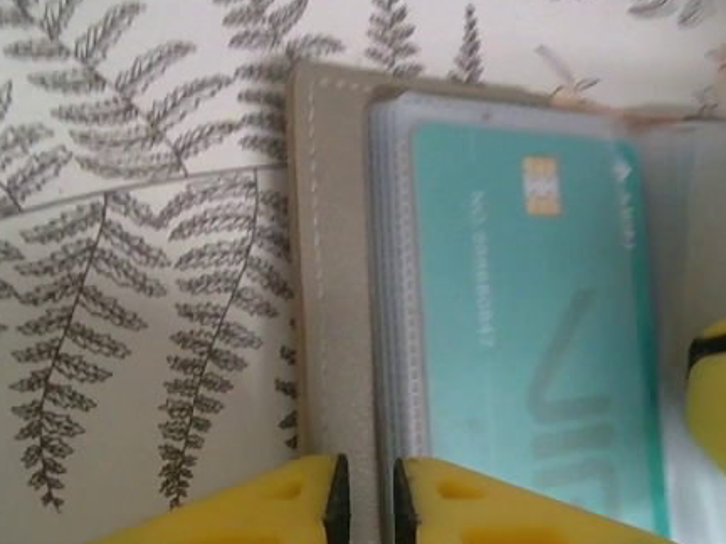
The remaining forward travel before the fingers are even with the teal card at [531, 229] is 1.6 inches.
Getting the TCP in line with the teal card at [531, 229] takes 1.2 inches right and 0.9 inches up.
